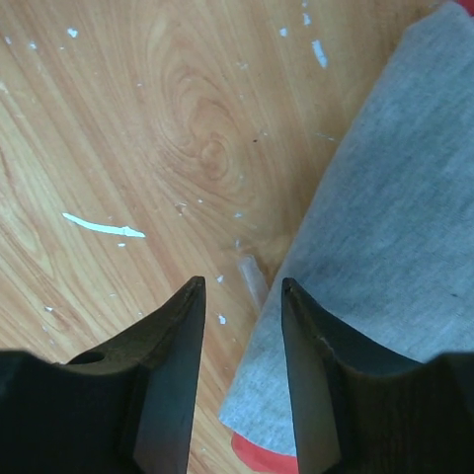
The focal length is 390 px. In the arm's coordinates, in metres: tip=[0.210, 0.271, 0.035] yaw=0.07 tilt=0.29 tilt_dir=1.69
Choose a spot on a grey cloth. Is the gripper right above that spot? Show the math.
Grey cloth: at (430, 242)
Where the gripper would land: (231, 253)
Offset right in the image ≈ 0.064 m
Offset up in the image ≈ 0.030 m
Image right, in the arm's axes = (cos(yaw), sin(yaw)) = (cos(0.07), sin(0.07)) = (0.998, 0.070)
Image up, in the arm's axes = (-sin(yaw), cos(yaw)) = (-0.070, 0.998)
Move = offset right × image right + offset up × image up = 0.064 × (0.998, 0.070) + 0.030 × (-0.070, 0.998) = (0.062, 0.034) m
Target = tip + move = (0.210, 0.271) + (0.062, 0.034) = (0.272, 0.305) m
Distance to move = √(0.062² + 0.034²) = 0.071 m
Lined up (within 0.02 m)? 0.071 ≥ 0.02, so no
